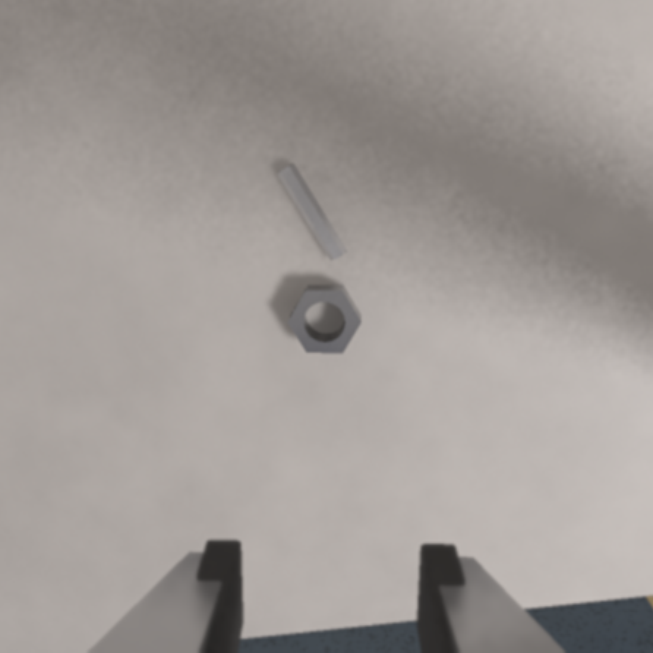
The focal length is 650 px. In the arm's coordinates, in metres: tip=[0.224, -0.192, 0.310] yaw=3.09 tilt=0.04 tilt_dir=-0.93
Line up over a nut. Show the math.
Nut: at (316, 337)
Where the gripper would land: (345, 283)
Error right in the image ≈ -0.015 m
Error up in the image ≈ -0.026 m
Image right, in the arm's axes = (cos(yaw), sin(yaw)) = (cos(3.09), sin(3.09)) = (-0.999, 0.052)
Image up, in the arm's axes = (-sin(yaw), cos(yaw)) = (-0.052, -0.999)
Move = error right * image right + error up * image up = -0.015 * (-0.999, 0.052) + (-0.026) * (-0.052, -0.999) = (0.016, 0.025) m
Target = tip + move = (0.224, -0.192) + (0.016, 0.025) = (0.240, -0.167) m
Distance to move = sqrt(0.016^2 + 0.025^2) = 0.030 m
Lined up already (within 0.02 m)? 0.030 >= 0.02, so no
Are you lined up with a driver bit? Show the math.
Driver bit: at (312, 211)
Where the gripper would land: (345, 283)
Error right in the image ≈ -0.017 m
Error up in the image ≈ 0.038 m
Image right, in the arm's axes = (cos(yaw), sin(yaw)) = (cos(3.09), sin(3.09)) = (-0.999, 0.052)
Image up, in the arm's axes = (-sin(yaw), cos(yaw)) = (-0.052, -0.999)
Move = error right * image right + error up * image up = -0.017 * (-0.999, 0.052) + 0.038 * (-0.052, -0.999) = (0.015, -0.039) m
Target = tip + move = (0.224, -0.192) + (0.015, -0.039) = (0.239, -0.231) m
Distance to move = sqrt(0.015^2 + (-0.039)^2) = 0.042 m
Lined up (within 0.02 m)? 0.042 >= 0.02, so no
